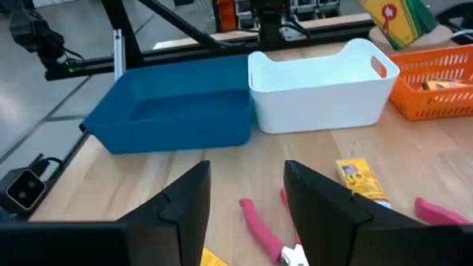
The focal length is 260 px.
Counting only the direction the gripper points, the yellow packet seen at (x=357, y=175) is ahead of the jaw tips by 0.152 metres.
The left-right offset of the yellow packet seen at (x=357, y=175) with respect to the end effector is 0.140 metres right.
Along the gripper's pointing direction, the white tray seen at (x=321, y=92) lies ahead of the fingertips by 0.232 metres.
The horizontal offset in the image from the tool tip to the white tray seen at (x=321, y=92) is 0.118 metres right.
In tool coordinates, the vertical delta from the gripper's pointing axis to the yellow packet seen at (x=357, y=175) is 0.097 metres down.
